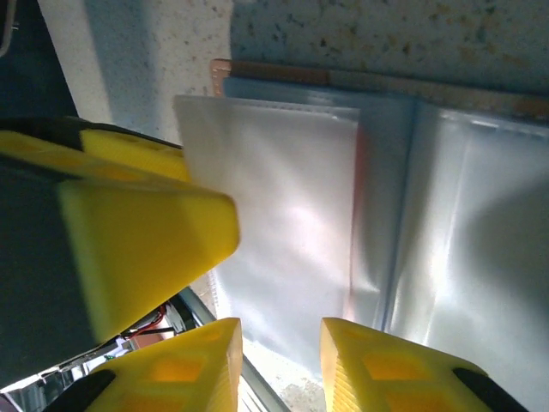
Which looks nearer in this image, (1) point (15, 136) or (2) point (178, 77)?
(1) point (15, 136)

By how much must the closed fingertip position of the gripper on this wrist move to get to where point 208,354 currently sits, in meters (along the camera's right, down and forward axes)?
(-0.015, -0.004, -0.023)

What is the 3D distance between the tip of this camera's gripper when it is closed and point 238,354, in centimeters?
1.4

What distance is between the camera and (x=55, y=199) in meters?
0.06

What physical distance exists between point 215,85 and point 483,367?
0.424 ft

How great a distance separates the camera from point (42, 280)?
0.07 m

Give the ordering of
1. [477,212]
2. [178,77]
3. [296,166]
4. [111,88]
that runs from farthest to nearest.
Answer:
1. [111,88]
2. [178,77]
3. [296,166]
4. [477,212]

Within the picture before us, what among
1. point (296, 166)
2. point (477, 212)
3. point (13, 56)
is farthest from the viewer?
point (13, 56)

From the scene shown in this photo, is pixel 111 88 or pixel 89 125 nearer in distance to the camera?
pixel 89 125

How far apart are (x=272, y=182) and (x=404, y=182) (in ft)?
0.11

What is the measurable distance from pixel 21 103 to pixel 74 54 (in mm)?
254

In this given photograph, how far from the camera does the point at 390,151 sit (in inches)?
3.00

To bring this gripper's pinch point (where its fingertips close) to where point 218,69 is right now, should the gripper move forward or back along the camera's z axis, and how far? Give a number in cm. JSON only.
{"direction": "forward", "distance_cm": 3.9}

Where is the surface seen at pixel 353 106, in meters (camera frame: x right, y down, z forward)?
(0.018, -0.024, 0.078)

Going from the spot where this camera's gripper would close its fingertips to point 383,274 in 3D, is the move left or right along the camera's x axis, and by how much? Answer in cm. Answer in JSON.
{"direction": "right", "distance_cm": 2.7}

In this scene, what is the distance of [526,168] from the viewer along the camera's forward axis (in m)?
0.06

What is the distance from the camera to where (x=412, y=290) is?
0.09 m

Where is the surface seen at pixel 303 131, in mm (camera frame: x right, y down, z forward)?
(7, -20, 85)

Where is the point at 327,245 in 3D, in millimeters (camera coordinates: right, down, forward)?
(14, 10, 93)

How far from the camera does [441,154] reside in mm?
69

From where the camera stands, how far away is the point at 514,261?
0.06 m

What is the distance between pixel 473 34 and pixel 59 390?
446 millimetres

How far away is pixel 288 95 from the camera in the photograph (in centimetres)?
9.7

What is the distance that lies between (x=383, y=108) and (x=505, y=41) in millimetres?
24

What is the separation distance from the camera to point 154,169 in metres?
0.11

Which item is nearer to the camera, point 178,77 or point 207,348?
point 207,348

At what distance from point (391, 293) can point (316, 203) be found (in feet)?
0.10
